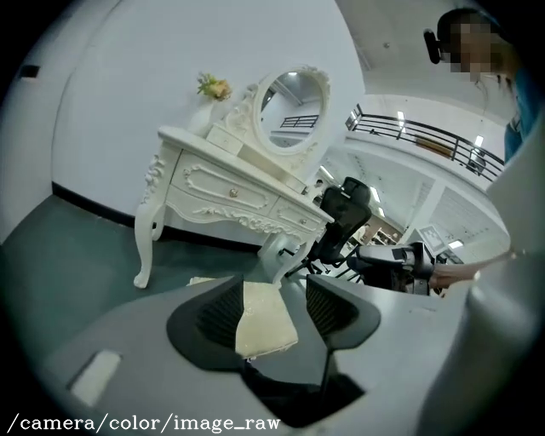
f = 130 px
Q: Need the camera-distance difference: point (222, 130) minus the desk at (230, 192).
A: approximately 0.096 meters
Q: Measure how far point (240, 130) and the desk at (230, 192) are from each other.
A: approximately 0.470 meters
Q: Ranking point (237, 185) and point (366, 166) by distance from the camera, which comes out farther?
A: point (366, 166)
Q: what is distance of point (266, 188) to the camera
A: approximately 0.489 meters
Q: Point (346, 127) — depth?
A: approximately 2.615 meters
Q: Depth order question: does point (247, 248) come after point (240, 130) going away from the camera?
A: yes
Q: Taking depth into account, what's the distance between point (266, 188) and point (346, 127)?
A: approximately 3.534 meters
